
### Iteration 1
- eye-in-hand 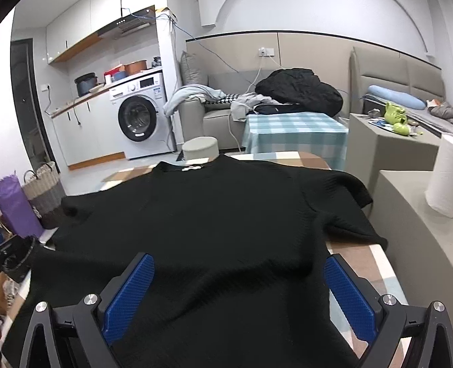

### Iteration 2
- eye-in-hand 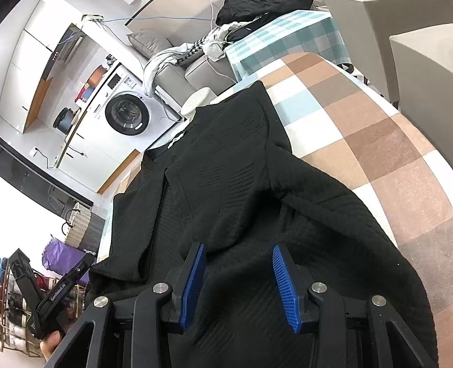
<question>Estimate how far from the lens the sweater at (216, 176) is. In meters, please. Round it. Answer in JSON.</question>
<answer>{"result_m": 0.3}</answer>
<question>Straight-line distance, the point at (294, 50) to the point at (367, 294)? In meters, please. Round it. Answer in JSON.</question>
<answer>{"result_m": 1.1}</answer>
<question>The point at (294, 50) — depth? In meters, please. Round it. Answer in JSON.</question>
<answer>{"result_m": 0.8}</answer>
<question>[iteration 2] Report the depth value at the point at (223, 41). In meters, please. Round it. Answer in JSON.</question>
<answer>{"result_m": 1.3}</answer>
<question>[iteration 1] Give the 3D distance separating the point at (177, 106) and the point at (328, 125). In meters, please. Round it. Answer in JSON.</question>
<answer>{"result_m": 1.3}</answer>
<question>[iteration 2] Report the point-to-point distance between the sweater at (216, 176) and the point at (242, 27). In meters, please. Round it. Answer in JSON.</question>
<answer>{"result_m": 1.5}</answer>
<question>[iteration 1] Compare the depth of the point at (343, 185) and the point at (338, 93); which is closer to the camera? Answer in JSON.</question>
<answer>{"result": "point at (343, 185)"}</answer>
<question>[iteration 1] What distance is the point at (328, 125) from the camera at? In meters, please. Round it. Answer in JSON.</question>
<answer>{"result_m": 1.2}</answer>
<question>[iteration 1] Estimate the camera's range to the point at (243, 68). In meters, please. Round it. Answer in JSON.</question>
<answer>{"result_m": 2.3}</answer>
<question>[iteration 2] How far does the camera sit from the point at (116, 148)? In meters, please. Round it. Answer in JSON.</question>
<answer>{"result_m": 2.4}</answer>
